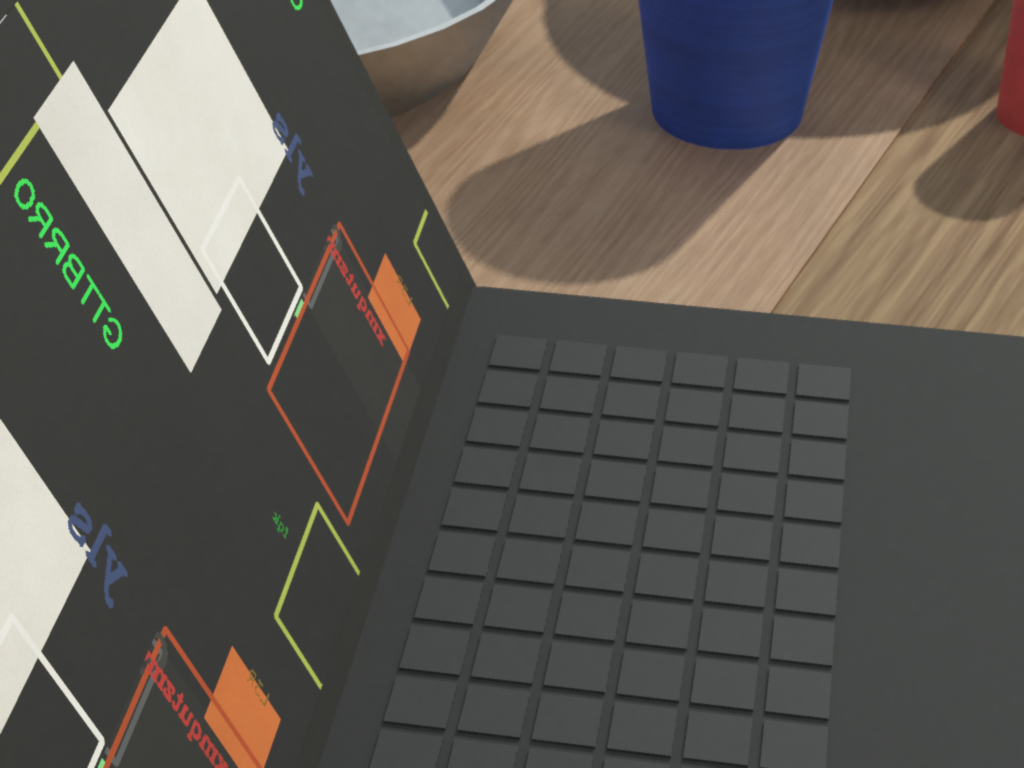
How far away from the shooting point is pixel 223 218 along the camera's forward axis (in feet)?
1.74

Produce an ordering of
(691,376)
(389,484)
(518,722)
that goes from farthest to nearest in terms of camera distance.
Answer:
1. (691,376)
2. (389,484)
3. (518,722)

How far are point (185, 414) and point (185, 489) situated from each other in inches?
0.75

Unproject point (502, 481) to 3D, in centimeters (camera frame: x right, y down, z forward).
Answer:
(-0.3, 2.8, 59.6)

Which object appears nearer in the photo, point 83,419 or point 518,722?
point 83,419

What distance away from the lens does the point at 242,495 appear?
1.661 feet

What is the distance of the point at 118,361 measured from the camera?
469 millimetres

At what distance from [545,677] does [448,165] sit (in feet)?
0.91

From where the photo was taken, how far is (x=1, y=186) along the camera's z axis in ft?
1.45

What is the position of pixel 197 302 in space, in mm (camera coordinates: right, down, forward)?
(-77, -20, 508)

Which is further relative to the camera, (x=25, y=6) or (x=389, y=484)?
(x=389, y=484)

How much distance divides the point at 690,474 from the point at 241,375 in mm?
146

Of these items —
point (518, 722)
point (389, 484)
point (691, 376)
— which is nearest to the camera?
point (518, 722)

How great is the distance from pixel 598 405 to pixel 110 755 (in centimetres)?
23.4

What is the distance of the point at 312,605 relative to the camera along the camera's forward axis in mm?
526

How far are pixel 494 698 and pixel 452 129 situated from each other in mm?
308

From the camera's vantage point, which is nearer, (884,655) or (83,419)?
(83,419)

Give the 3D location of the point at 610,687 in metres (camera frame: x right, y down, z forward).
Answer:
(0.025, 0.078, 0.532)

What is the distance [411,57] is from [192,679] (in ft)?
1.13

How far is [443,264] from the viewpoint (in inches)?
25.83

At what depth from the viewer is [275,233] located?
0.55 m

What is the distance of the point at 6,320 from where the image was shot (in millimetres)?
433

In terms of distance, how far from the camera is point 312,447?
0.55 meters
